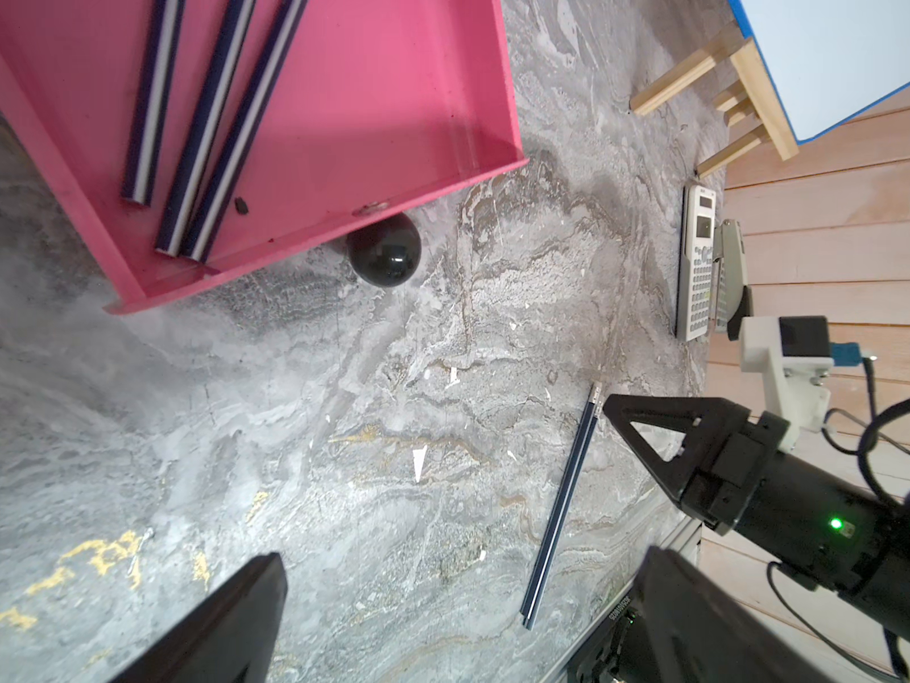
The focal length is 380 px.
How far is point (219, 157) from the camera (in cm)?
12.7
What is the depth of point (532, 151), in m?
0.250
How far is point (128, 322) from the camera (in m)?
0.125
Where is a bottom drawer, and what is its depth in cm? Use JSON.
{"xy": [340, 118], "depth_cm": 15.4}
